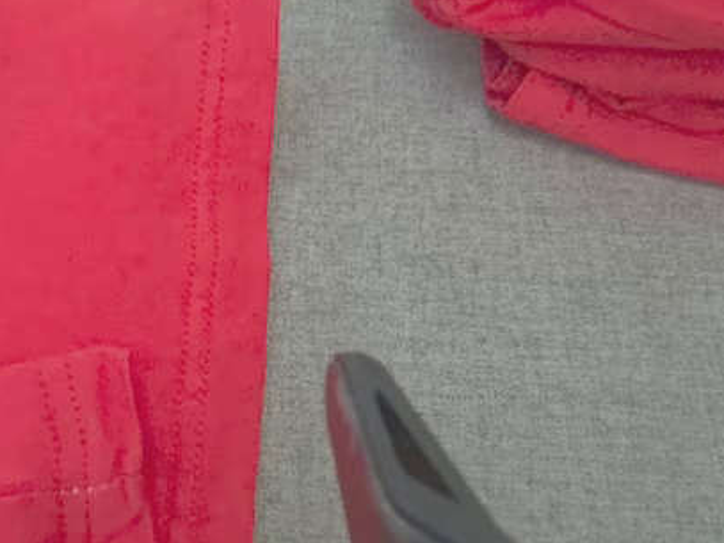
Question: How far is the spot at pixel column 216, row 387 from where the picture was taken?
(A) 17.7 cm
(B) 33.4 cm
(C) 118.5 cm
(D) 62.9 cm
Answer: A

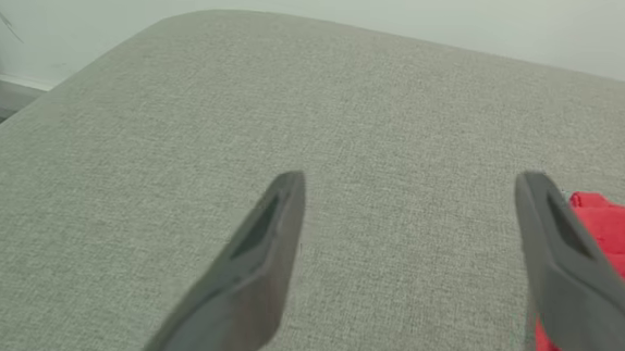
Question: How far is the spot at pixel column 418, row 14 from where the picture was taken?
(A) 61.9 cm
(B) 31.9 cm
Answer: A

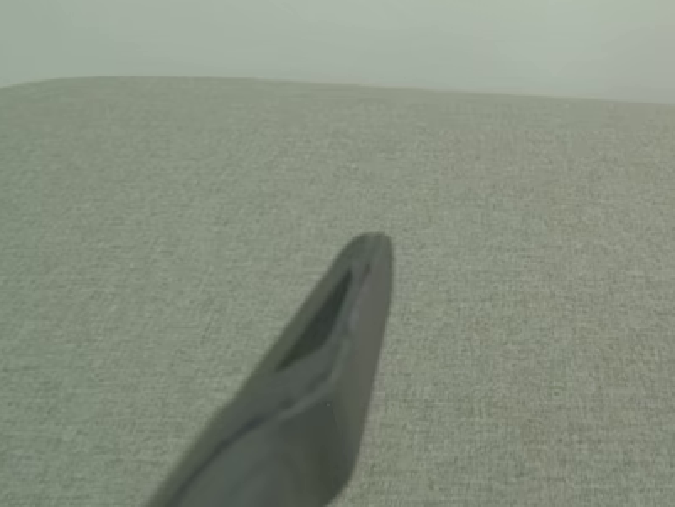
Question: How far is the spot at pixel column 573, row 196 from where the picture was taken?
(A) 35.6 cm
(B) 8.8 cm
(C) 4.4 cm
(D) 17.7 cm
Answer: A

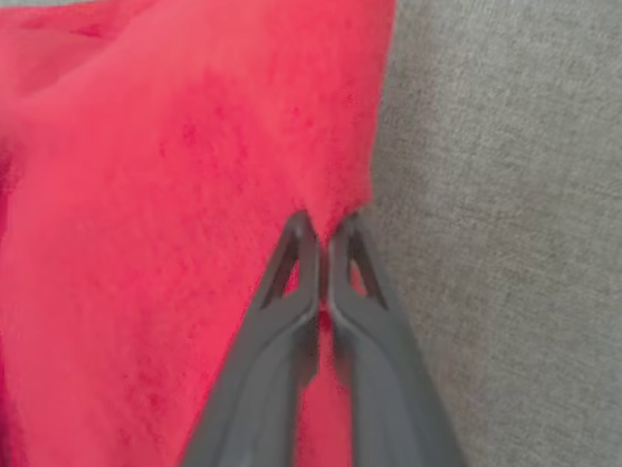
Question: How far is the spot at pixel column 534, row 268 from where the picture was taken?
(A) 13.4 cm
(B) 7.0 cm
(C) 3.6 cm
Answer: A

